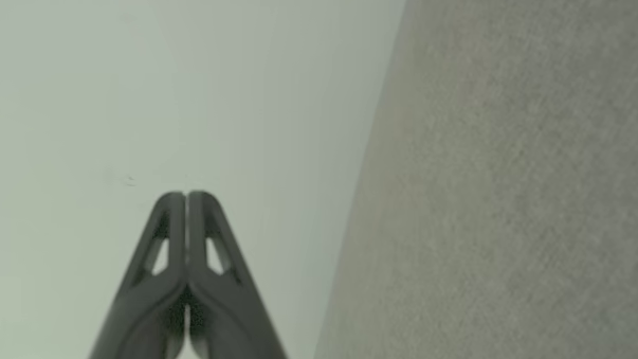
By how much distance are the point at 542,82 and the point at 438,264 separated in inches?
4.70

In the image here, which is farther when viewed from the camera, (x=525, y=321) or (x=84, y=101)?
(x=84, y=101)

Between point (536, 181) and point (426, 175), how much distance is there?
10.2 centimetres

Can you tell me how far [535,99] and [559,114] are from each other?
15mm

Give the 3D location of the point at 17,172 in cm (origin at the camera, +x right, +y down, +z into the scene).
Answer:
(-40.0, -1.1, 62.4)

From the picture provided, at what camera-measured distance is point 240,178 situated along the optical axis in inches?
27.47

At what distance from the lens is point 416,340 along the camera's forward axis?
33.7 centimetres

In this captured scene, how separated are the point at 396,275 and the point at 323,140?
331 mm

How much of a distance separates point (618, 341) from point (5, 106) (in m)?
0.623

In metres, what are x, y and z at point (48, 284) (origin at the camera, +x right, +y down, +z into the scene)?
(-0.420, 0.167, 0.744)

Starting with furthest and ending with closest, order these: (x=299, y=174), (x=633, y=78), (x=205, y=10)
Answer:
1. (x=299, y=174)
2. (x=205, y=10)
3. (x=633, y=78)

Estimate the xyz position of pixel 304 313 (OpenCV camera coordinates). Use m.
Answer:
(-0.026, 0.223, 0.887)

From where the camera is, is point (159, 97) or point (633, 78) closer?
point (633, 78)

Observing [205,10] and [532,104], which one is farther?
[205,10]

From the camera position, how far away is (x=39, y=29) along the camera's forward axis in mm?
526

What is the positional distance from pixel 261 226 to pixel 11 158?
36.2 centimetres

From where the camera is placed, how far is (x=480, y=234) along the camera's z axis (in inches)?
10.69

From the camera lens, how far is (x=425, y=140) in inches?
13.25

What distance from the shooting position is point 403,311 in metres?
0.357

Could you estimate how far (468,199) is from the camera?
0.929ft

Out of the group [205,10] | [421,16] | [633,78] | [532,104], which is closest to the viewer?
[633,78]

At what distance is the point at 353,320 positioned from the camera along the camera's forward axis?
473 millimetres

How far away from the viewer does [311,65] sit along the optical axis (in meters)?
0.616
